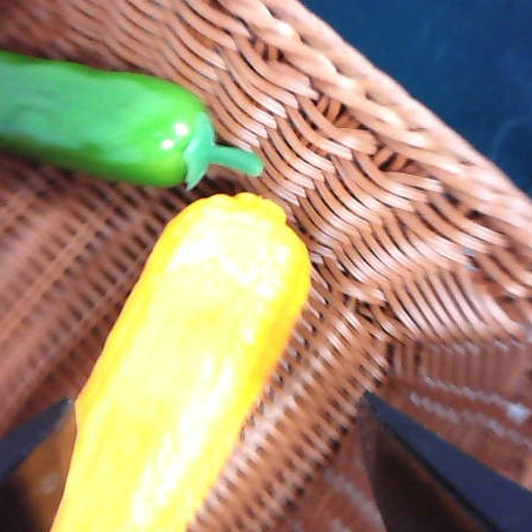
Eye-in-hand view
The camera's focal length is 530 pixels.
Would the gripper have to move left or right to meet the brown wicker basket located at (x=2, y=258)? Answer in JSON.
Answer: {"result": "left"}
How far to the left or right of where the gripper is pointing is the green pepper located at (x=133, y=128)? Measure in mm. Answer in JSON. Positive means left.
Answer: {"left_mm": 25}
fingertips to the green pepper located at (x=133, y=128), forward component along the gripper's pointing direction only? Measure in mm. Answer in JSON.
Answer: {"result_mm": 49}
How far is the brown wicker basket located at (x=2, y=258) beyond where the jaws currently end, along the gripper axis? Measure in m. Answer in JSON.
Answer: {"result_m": 0.068}
